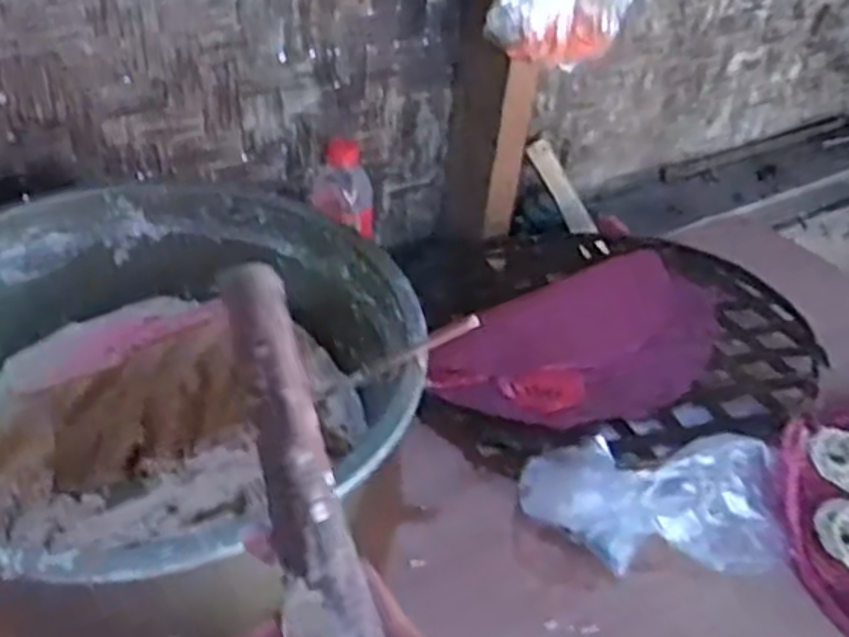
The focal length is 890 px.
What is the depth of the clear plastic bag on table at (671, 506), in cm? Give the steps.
Endpoints: (523, 513), (773, 497)
Actual size ≈ 19.0 cm
Size in the image = √((773 − 523)² + (513 − 497)²) = 251 px
Distance from the camera = focal length × actual size / size in the image = 890 × 19.0 / 251 = 67.4 cm
